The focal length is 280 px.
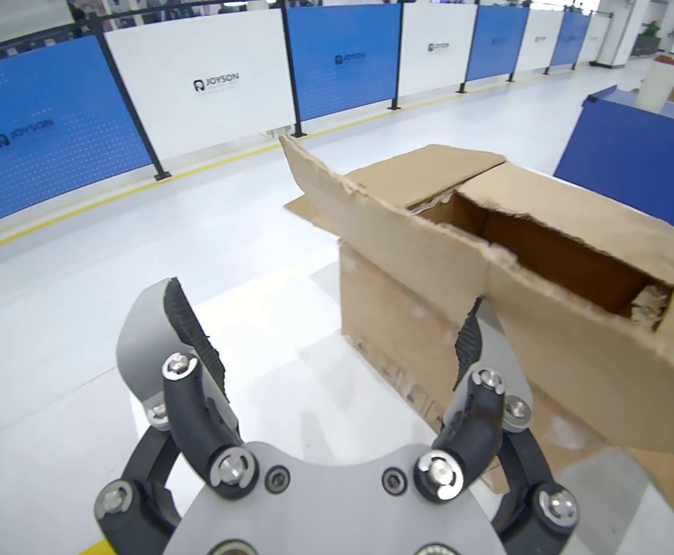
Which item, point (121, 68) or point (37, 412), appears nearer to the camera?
point (37, 412)

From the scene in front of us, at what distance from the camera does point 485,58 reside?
398.8cm

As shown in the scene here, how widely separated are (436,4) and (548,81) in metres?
2.819

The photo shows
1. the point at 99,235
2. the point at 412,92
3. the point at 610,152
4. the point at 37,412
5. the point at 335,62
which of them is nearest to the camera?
the point at 610,152

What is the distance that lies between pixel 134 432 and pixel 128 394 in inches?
6.55

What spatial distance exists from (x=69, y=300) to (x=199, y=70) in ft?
6.609

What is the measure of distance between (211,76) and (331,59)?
1.235 m

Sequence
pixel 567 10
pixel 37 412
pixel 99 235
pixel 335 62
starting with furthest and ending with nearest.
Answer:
pixel 567 10, pixel 335 62, pixel 99 235, pixel 37 412

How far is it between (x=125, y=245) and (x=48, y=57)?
4.434 ft

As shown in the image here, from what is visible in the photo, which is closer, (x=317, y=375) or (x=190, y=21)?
(x=317, y=375)

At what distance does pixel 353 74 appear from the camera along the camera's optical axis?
119.94 inches

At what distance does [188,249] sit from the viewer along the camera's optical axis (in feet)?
5.495

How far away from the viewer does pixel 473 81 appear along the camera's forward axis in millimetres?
4328

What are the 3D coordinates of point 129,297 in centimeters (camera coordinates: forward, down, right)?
(138.4, 10.3, -107.2)

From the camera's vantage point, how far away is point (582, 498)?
67.4cm

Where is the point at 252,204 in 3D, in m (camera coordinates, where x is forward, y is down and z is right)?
(2.039, -0.533, -0.618)

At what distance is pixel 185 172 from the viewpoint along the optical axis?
2.525m

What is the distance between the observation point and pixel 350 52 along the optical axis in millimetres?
2885

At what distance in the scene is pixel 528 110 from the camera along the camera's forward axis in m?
3.394

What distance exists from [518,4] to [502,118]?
7.621 ft

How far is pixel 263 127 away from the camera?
9.150ft

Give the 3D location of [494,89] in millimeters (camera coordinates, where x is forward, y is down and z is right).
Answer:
(4257, -2912, 2425)

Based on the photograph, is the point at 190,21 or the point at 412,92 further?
the point at 412,92
